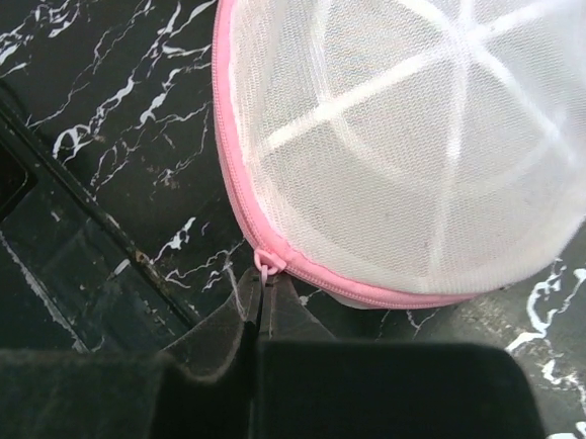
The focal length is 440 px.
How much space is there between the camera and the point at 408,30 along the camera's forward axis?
0.462 ft

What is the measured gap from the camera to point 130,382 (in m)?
0.032

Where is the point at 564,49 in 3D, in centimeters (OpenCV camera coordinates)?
(8.7, -5.5, 14.2)

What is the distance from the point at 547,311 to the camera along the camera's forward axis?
9.80 inches

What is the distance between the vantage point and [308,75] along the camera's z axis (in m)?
0.146

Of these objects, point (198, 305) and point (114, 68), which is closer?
point (198, 305)

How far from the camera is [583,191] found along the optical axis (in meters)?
0.148

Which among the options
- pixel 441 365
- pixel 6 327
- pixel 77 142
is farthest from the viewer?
pixel 77 142

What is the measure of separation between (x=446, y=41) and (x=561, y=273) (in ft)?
0.584

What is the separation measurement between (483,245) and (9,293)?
0.336 metres

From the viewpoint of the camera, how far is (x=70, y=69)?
14.79 inches

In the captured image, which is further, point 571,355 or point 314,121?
point 571,355

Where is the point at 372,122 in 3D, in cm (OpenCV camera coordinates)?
(2.6, -3.1, 14.2)

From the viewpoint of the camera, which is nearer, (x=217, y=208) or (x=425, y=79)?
(x=425, y=79)

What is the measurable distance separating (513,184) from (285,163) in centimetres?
7.6

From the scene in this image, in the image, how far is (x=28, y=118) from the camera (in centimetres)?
37.1

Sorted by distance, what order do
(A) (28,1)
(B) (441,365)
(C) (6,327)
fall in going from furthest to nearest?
(A) (28,1), (C) (6,327), (B) (441,365)

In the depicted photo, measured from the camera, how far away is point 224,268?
297 millimetres

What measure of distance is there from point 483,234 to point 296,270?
0.064 metres

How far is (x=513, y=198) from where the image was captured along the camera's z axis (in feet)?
0.480

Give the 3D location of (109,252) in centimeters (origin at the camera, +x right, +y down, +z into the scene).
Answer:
(-13.5, 2.4, 32.1)

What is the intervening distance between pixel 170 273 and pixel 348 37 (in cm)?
21.4

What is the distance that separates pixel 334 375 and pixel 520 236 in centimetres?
13.7
